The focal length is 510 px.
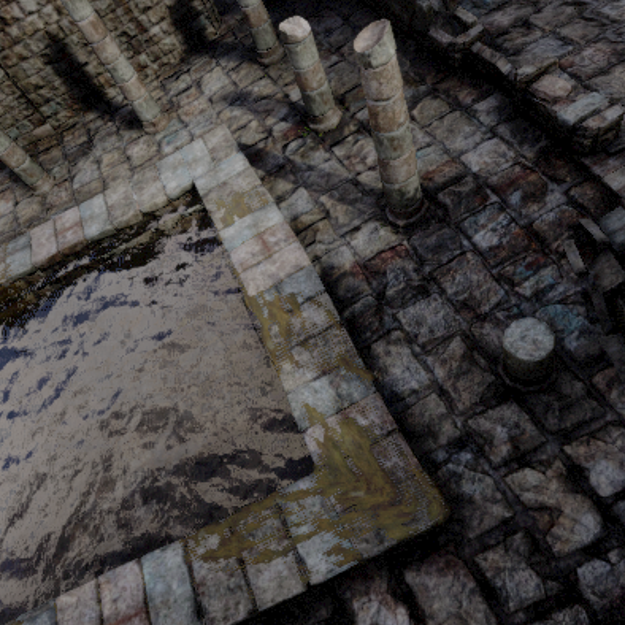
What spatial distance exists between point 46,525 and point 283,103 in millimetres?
10005

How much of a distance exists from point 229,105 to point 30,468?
9.34 meters

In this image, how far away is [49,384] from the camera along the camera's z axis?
9.91 meters

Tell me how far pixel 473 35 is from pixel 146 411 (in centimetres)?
948

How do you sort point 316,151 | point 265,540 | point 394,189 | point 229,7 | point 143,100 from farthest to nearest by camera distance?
point 229,7, point 143,100, point 316,151, point 394,189, point 265,540

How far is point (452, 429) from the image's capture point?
702cm

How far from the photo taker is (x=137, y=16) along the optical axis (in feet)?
44.9

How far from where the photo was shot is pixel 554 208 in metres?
8.24

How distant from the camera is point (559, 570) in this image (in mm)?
5883

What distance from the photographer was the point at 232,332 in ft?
30.2

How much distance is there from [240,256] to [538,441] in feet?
18.6

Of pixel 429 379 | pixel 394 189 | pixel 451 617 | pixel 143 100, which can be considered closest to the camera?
pixel 451 617

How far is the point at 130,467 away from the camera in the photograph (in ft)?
27.4

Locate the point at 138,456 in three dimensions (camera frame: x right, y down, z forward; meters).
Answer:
(-2.94, 2.42, 8.43)

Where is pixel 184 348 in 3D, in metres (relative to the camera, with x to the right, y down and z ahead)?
(-2.40, 0.67, 9.36)

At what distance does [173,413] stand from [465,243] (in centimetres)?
567

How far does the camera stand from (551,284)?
25.0 ft

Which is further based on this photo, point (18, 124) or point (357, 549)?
point (18, 124)

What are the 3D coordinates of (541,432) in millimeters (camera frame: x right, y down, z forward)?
(2920, 1534, 6669)

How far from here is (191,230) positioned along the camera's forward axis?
36.3ft

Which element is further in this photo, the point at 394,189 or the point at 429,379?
the point at 394,189

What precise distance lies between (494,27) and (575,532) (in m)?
10.1

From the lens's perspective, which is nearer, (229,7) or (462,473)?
(462,473)
